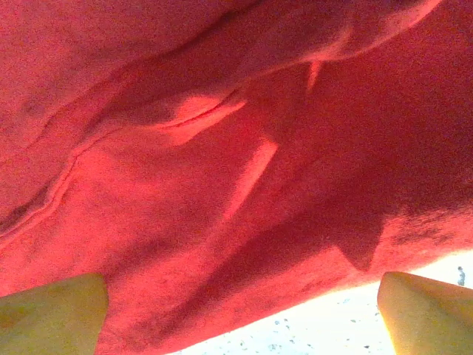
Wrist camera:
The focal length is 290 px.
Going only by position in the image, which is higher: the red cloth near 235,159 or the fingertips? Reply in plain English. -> The red cloth near 235,159 is higher in the image.
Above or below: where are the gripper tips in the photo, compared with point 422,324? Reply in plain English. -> The gripper tips appear above point 422,324 in the photo.
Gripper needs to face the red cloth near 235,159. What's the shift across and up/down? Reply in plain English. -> The sideways and vertical offset from the gripper's axis to the red cloth near 235,159 is 0 inches left and 1 inch up.
